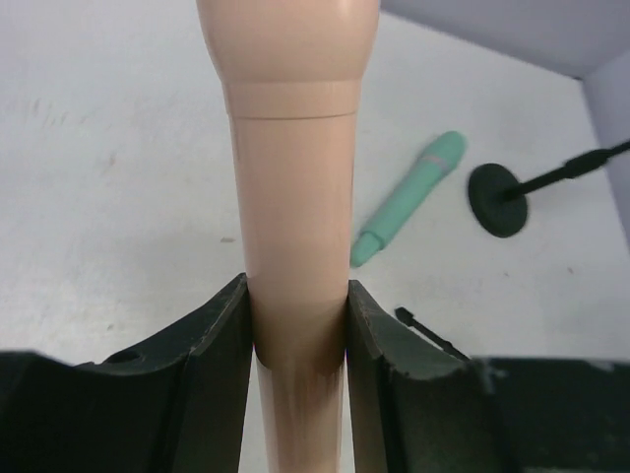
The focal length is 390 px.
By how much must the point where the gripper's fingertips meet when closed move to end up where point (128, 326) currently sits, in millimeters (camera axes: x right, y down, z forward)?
(-147, 53, 167)

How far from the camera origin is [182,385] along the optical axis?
0.064 m

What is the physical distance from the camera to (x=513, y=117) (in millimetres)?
628

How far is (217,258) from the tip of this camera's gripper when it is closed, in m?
0.229

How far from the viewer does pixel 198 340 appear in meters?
0.084

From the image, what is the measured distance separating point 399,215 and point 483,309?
178 mm

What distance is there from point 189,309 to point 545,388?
13.28 inches

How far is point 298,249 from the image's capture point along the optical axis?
0.351 ft

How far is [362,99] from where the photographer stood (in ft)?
1.624

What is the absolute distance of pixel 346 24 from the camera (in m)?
0.082

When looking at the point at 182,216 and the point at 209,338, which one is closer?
the point at 209,338

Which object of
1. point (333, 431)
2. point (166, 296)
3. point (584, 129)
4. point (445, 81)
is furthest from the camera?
point (584, 129)

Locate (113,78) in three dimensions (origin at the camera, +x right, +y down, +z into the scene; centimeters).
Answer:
(-19.0, -15.5, 36.5)

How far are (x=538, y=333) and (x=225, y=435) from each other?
1.786 feet

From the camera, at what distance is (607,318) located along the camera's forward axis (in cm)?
59.6

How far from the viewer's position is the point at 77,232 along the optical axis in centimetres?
31.8

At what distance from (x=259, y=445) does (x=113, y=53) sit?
390 millimetres

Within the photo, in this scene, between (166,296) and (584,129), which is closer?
(166,296)

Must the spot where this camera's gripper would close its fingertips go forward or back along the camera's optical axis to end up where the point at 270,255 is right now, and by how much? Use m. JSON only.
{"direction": "back", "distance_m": 0.040}

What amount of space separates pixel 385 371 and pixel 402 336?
0.024 meters

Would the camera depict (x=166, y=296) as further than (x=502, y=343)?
No

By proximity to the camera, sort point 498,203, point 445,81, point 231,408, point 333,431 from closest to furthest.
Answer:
point 231,408 < point 333,431 < point 498,203 < point 445,81

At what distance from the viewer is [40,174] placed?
31.8cm

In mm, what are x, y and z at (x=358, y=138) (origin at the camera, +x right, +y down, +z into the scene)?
(56, -126, 475)

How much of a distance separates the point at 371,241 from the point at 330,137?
32.1 centimetres

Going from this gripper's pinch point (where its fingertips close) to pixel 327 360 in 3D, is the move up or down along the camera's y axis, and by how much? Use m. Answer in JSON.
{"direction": "down", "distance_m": 0.022}

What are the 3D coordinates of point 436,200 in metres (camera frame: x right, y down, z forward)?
(0.161, -0.053, 0.504)
